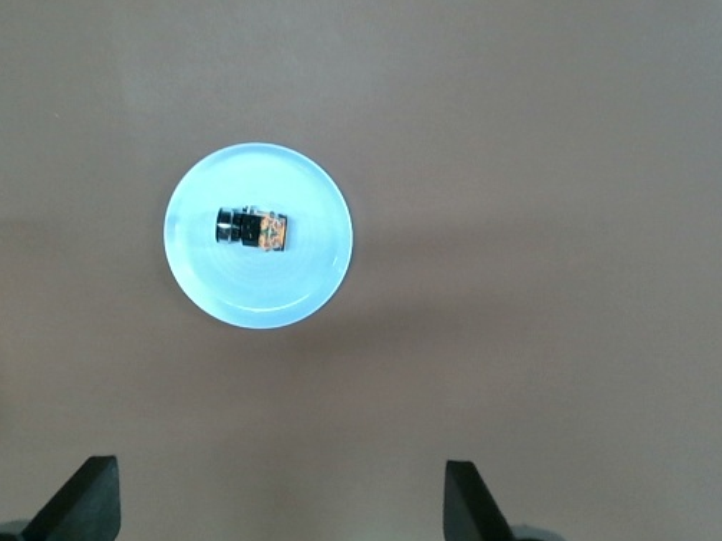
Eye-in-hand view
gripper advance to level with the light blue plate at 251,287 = 0.415 metres.
